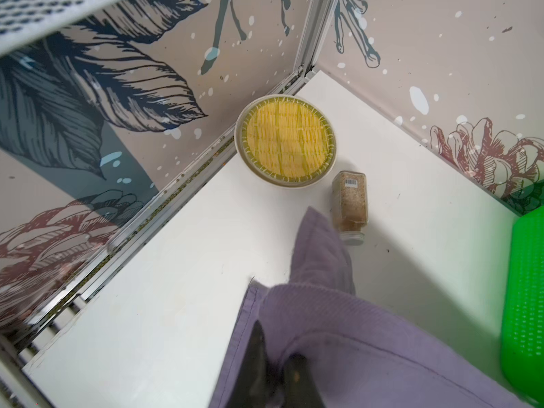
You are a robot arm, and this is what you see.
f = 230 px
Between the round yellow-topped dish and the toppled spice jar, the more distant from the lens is the round yellow-topped dish.
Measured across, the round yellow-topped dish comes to 19.5 cm.
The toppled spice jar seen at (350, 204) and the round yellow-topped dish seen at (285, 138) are 17.3 cm apart.
